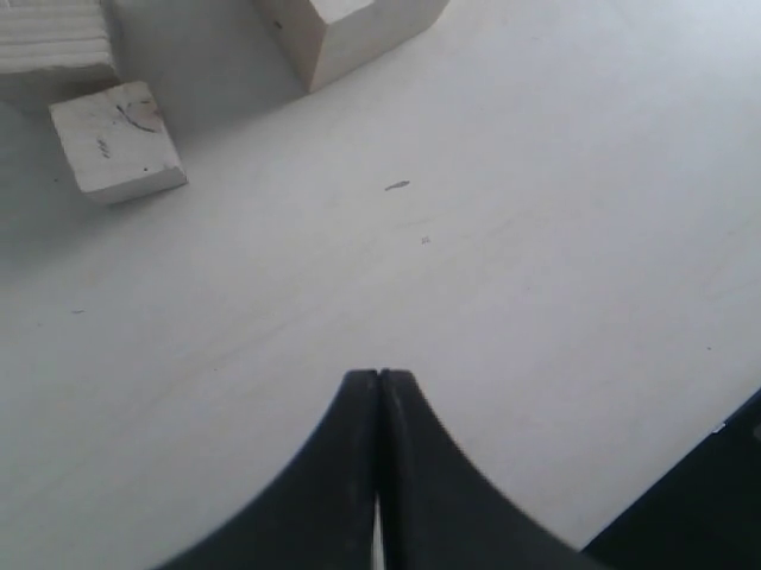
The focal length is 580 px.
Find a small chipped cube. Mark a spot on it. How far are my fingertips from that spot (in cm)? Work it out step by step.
Where the fingertips would meet: at (386, 414), depth: about 12.0 cm
Small chipped cube: at (117, 139), depth: about 24.4 cm
Forward = object depth - fingertip depth = 24.4 - 12.0 = 12.4 cm
Right of the fingertips: about -11.0 cm
Down from the fingertips: about -8.1 cm
Straight-line distance = sqrt(forward^2 + right^2 + down^2) = sqrt(12.4^2 + (-11.0)^2 + (-8.1)^2) = 18.4 cm
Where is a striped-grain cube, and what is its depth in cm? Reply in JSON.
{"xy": [54, 49], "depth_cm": 23.2}
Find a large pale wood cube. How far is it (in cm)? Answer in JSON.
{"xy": [358, 29], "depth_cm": 24.8}
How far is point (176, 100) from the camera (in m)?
0.29
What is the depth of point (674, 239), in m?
0.34
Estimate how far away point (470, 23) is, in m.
0.32
